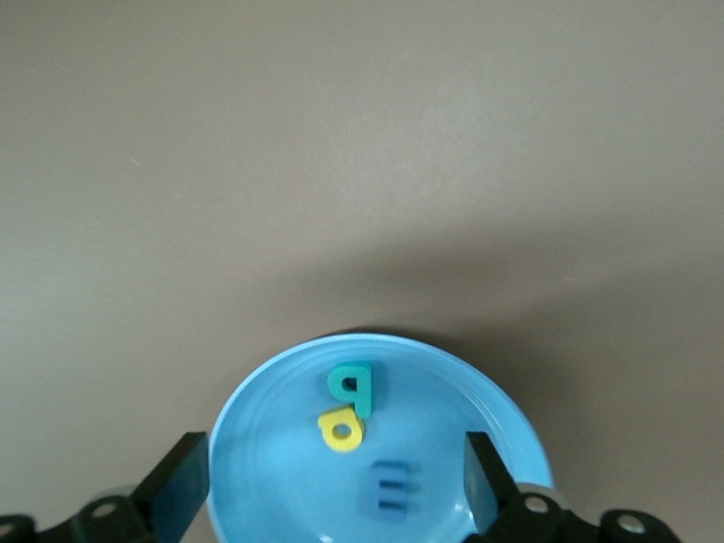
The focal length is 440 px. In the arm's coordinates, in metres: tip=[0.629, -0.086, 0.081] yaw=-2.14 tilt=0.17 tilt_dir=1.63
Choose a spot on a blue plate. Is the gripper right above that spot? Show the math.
Blue plate: pixel (283, 489)
Spot straight below the gripper: (367, 359)
Error right in the picture: about -0.055 m
Error up in the picture: about -0.088 m
Picture right, in the arm's axes = (cos(yaw), sin(yaw)) = (cos(-2.14), sin(-2.14)) = (-0.539, -0.842)
Picture up, in the arm's axes = (-sin(yaw), cos(yaw)) = (0.842, -0.539)
Move = error right * picture right + error up * picture up = -0.055 * (-0.539, -0.842) + (-0.088) * (0.842, -0.539) = (-0.044, 0.094) m
Goal = tip + move = (0.629, -0.086) + (-0.044, 0.094) = (0.585, 0.008) m
Length of the move = sqrt((-0.044)^2 + 0.094^2) = 0.104 m
Lined up (within 0.02 m)? 0.104 >= 0.02, so no
